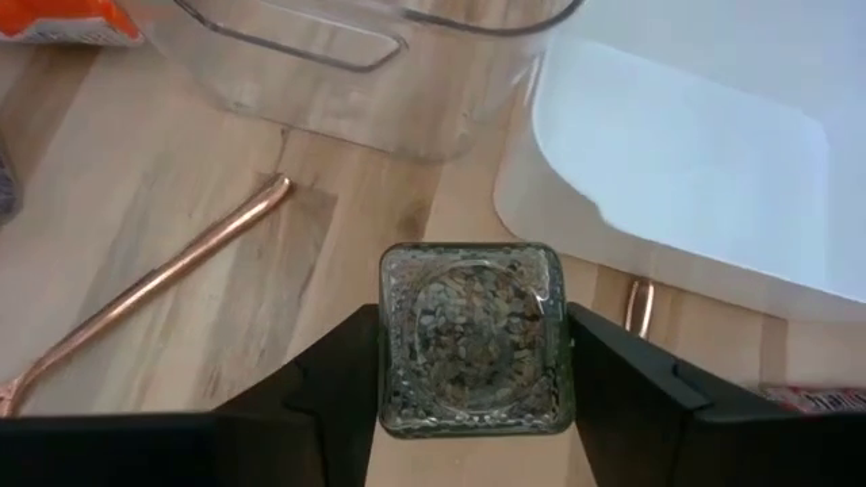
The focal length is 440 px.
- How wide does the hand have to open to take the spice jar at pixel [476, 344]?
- ~1.6 in
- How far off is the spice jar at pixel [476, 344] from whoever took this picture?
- ~3.7 in
